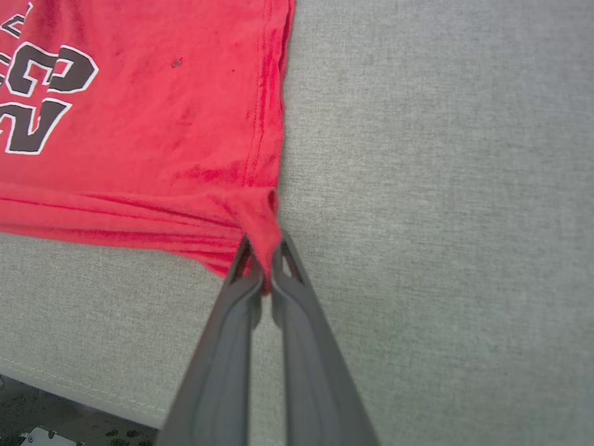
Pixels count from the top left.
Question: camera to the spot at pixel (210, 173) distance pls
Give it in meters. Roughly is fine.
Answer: 0.17m

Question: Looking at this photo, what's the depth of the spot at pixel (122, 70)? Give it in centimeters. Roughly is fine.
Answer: 20cm

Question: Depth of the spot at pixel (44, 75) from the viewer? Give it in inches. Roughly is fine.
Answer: 8in

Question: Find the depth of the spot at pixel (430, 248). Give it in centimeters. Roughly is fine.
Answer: 16cm

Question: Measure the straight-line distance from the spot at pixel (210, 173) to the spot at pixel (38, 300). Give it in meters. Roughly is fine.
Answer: 0.14m

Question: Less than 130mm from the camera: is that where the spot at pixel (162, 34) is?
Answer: no

